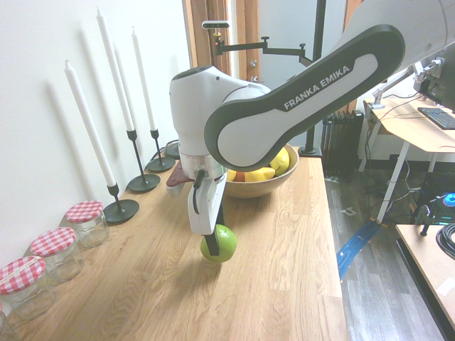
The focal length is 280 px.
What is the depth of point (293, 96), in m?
0.328
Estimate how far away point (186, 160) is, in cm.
47.7
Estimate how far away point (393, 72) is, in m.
0.330
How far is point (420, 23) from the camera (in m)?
0.316
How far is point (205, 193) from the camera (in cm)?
45.2
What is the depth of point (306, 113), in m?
0.336
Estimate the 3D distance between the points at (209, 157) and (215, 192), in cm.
7.9
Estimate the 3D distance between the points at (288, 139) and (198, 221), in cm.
20.4
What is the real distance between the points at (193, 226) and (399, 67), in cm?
36.2
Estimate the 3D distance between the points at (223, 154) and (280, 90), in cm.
10.5
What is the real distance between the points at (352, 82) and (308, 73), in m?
0.050
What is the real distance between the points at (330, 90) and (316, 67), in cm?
3.2
